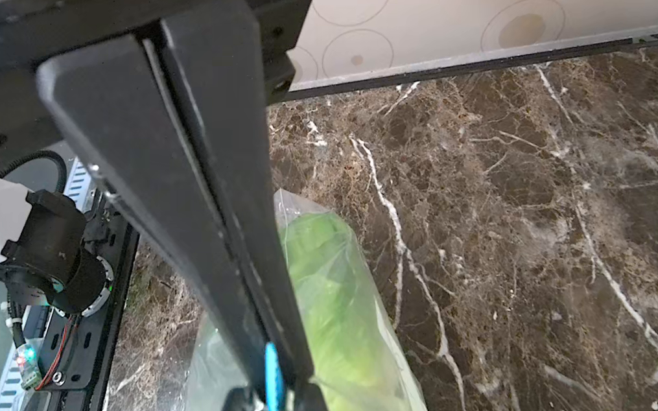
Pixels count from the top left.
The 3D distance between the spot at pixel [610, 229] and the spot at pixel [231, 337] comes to 46.8 cm.
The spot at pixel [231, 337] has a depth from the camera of 9.1 cm.
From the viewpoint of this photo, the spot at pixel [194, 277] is 8.7 cm away.
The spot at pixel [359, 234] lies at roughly 48.7 cm from the camera.
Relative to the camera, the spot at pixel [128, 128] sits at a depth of 7.9 cm.
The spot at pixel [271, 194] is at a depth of 9.3 cm.
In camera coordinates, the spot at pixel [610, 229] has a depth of 46.2 cm.
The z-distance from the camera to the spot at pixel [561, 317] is 42.9 cm.
